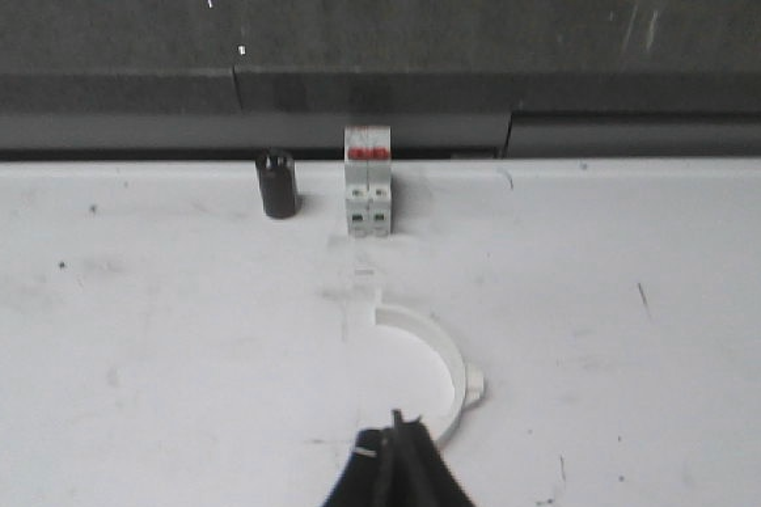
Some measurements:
[request] Which way, and how far, should the hand shift sideways to be centered on the dark cylinder?
[reply] left: 9.0 cm
[request] In gripper-forward terms, how far away is the dark cylinder from the tips?
[reply] 40.8 cm
